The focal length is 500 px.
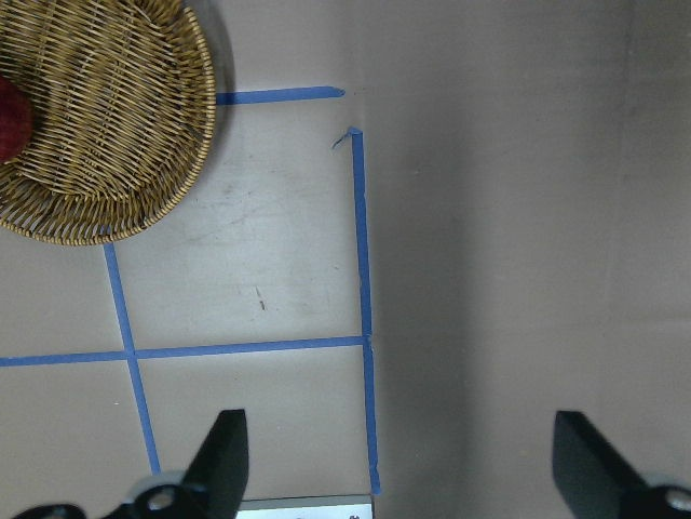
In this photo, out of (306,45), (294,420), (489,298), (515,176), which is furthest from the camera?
(294,420)

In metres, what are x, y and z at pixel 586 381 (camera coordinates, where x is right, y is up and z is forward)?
(0.245, -0.127, 0.517)

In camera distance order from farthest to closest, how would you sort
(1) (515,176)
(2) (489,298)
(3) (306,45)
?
(2) (489,298)
(1) (515,176)
(3) (306,45)

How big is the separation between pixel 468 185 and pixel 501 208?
1.53 inches

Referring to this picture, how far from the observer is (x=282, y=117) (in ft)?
1.424

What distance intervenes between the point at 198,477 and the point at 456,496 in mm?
516

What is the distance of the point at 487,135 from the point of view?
1.454 ft

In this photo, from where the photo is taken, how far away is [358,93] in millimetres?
430

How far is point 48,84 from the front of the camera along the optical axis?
1.359 feet

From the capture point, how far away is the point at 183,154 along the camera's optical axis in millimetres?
423

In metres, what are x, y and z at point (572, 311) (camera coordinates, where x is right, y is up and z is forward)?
(0.220, -0.053, 0.494)

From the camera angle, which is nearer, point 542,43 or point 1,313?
point 542,43

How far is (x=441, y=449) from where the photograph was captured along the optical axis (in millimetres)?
537

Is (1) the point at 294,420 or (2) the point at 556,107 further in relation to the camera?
(1) the point at 294,420

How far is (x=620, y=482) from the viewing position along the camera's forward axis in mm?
110

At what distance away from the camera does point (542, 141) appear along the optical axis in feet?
1.463

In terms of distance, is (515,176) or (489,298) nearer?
(515,176)

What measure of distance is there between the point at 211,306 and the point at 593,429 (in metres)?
0.404

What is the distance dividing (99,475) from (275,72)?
458 mm

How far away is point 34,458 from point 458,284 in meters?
0.483

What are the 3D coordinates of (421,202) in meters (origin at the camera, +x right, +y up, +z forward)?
(0.065, 0.051, 0.459)

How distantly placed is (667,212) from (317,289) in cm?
33.8

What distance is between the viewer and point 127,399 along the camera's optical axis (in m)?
0.511
